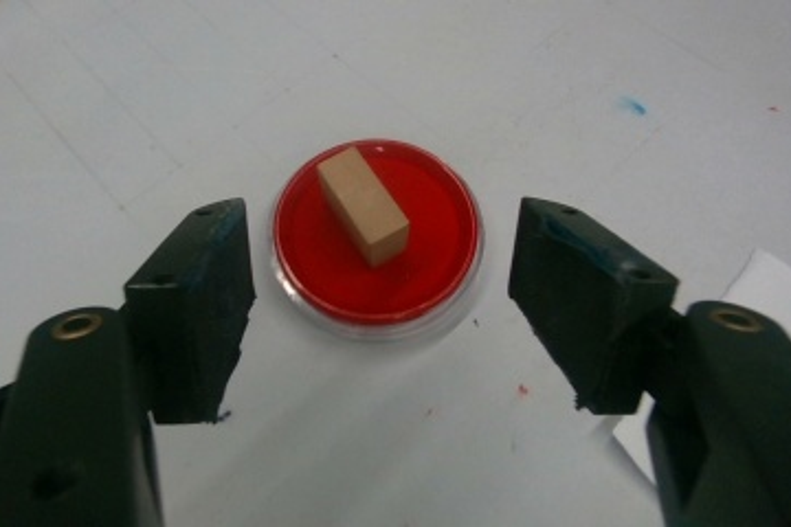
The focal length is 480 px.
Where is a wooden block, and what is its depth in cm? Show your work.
Position in the image: (370, 214)
Opposite edges: (331, 158), (394, 253)
Span in pixels = √((394 - 331)² + (253 - 158)²) = 114 px
Real span ≈ 3.8 cm
Depth = focal length · real span / span in pixels = 480 · 3.8 / 114 = 16.0 cm
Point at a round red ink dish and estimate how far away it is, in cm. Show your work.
Position in the image: (387, 301)
Opposite edges: (273, 239), (482, 239)
Span in pixels = 482 - 273 = 209 px
Real span ≈ 7.6 cm
Depth = focal length · real span / span in pixels = 480 · 7.6 / 209 = 17.5 cm
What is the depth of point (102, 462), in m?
0.051
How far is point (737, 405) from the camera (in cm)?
5.8
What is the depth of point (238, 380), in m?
0.170
